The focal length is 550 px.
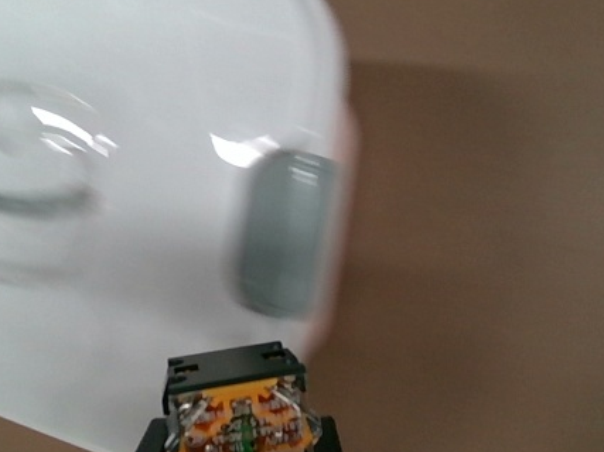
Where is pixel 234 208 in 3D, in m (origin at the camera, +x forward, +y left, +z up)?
(0.224, 0.028, 0.007)

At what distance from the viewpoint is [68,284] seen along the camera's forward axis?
0.840ft

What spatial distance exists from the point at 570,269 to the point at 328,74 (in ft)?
0.66

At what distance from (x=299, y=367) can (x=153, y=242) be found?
126mm

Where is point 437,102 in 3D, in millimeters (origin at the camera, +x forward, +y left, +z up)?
(352, -85, 78)

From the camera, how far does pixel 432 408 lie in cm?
34.7

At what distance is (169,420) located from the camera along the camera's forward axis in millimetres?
125

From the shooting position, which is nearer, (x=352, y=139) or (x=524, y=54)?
(x=524, y=54)

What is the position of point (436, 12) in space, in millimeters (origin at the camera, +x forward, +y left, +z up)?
(354, -84, 135)

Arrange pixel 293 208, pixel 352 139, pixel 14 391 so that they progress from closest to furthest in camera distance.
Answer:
pixel 293 208 < pixel 14 391 < pixel 352 139

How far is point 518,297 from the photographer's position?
333mm

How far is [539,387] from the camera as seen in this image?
0.33m

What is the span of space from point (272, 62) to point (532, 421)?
0.850 ft

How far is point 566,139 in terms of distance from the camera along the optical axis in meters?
0.33

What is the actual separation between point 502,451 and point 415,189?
17.0 centimetres

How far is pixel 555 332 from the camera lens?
0.33 meters

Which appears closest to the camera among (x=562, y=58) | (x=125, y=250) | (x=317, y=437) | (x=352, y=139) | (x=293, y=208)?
(x=317, y=437)

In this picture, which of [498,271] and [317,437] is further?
[498,271]

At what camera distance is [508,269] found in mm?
335

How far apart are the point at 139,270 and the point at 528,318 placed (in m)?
0.23

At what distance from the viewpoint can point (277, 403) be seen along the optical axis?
126 mm

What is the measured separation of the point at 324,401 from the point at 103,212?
206 millimetres

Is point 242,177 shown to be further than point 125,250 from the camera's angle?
No
